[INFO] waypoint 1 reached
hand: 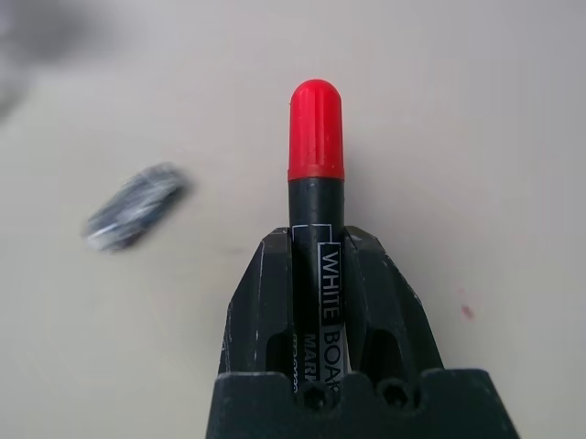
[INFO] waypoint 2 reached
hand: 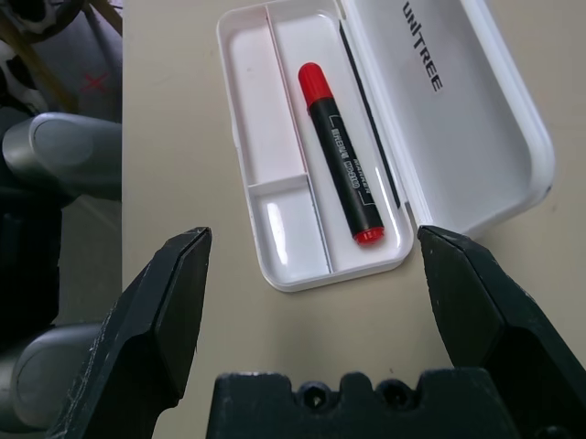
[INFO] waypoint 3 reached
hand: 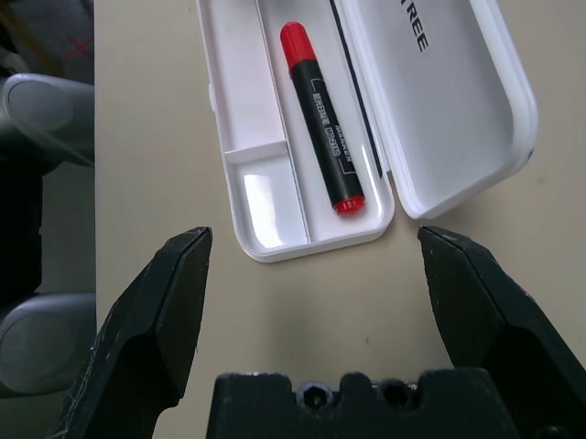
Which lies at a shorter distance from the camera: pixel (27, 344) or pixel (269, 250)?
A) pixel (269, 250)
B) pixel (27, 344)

A)

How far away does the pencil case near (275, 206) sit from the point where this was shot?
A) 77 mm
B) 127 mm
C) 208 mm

C)

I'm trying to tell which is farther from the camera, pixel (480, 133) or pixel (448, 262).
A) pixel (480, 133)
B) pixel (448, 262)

A)

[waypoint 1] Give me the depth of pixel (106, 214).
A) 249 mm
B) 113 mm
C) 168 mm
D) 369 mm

C)

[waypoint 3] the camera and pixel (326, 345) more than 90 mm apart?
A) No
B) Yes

B)

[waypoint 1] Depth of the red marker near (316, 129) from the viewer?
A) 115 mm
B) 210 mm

A)

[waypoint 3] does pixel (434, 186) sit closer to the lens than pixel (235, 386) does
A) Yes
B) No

B)

